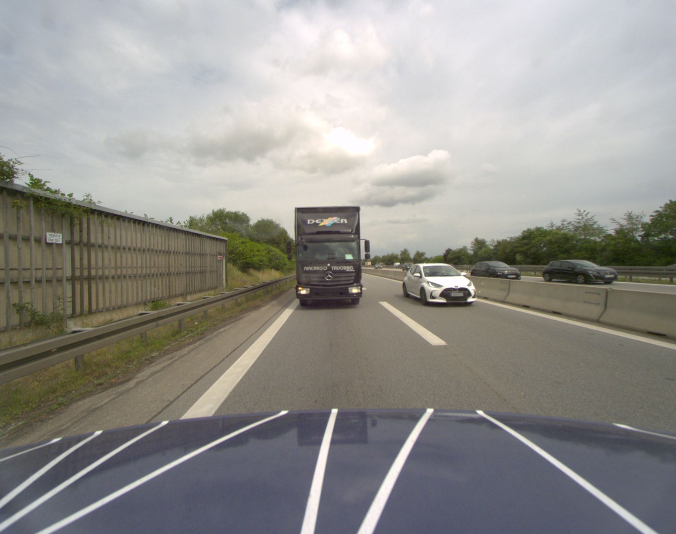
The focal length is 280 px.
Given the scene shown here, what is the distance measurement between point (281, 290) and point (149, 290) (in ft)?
31.6

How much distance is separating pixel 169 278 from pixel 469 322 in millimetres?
9528

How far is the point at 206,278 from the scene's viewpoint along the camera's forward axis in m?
12.4

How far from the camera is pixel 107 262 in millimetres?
6884

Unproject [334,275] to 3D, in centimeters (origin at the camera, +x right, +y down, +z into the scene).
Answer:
(-14, 29, 929)

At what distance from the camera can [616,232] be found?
165ft

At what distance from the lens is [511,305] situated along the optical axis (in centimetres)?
964

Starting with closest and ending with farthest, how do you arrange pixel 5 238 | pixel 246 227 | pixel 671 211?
pixel 5 238 → pixel 246 227 → pixel 671 211

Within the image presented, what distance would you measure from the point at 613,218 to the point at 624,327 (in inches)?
2589

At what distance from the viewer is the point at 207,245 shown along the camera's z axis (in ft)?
41.3

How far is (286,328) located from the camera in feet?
24.5

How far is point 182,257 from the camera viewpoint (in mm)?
10386

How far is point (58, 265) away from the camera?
5.62 m

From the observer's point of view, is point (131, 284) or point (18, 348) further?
point (131, 284)

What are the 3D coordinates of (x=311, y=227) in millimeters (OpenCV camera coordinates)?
(-984, -1409, 10060)

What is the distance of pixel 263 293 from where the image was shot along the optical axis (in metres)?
15.6

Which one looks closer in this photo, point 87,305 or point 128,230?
point 87,305

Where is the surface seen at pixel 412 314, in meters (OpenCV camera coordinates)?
(2.33, 1.50, 8.89)

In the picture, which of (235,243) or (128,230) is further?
(235,243)

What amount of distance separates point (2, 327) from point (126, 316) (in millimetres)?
2943

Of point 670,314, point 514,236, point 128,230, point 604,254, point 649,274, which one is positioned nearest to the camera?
point 670,314

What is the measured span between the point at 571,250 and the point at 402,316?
66.2 metres

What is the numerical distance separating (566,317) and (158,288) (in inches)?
470
